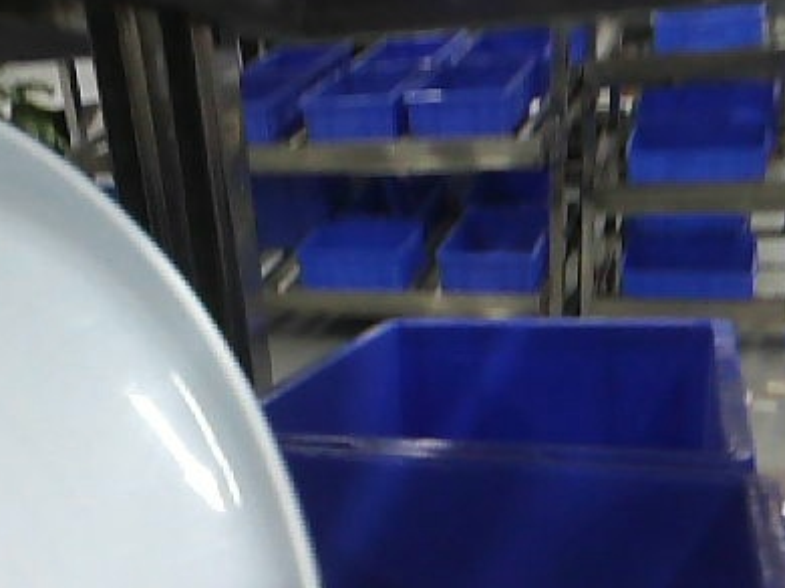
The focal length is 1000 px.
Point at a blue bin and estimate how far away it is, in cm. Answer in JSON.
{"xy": [651, 391], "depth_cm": 96.5}
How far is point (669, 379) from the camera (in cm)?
95.8
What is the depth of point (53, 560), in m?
0.17
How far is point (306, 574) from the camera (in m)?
0.15
